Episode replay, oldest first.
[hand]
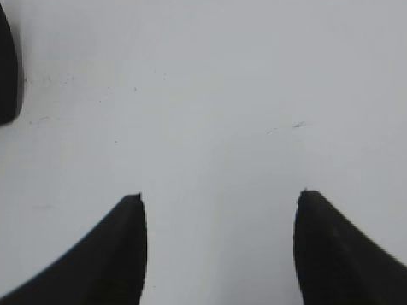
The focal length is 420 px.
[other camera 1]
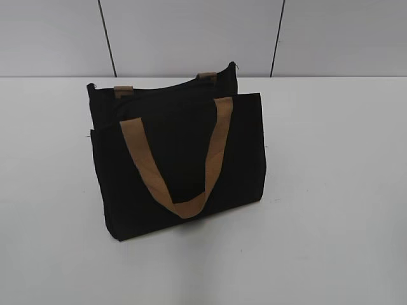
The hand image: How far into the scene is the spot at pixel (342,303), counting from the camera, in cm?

8.3 cm.

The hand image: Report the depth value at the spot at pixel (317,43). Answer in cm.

41.1 cm.

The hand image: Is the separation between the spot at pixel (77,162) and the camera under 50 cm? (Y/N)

Y.

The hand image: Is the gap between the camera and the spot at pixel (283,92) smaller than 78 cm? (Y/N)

Y.

